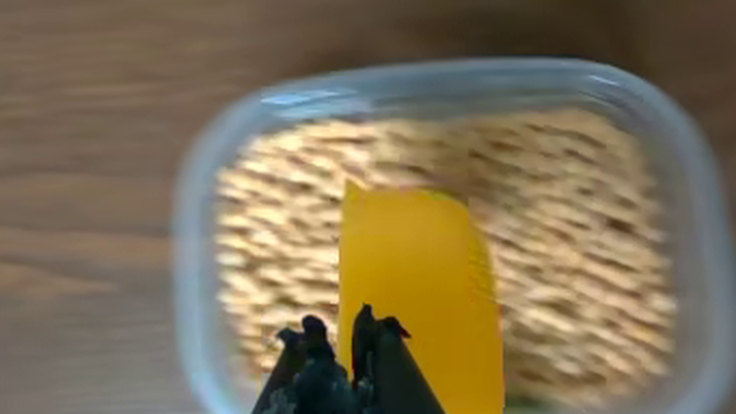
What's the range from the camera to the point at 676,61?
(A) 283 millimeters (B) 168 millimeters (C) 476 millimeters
(A) 283 millimeters

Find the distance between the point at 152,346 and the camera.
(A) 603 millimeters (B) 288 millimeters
(B) 288 millimeters

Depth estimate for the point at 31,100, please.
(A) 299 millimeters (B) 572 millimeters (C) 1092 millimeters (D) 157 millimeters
(A) 299 millimeters

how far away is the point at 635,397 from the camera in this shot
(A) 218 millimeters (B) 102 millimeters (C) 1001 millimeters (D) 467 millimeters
(A) 218 millimeters

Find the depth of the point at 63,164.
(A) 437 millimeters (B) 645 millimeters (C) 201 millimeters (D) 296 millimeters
(D) 296 millimeters

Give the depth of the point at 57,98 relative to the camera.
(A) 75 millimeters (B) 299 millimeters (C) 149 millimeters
(B) 299 millimeters

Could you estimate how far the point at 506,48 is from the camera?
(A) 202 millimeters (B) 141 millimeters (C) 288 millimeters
(C) 288 millimeters

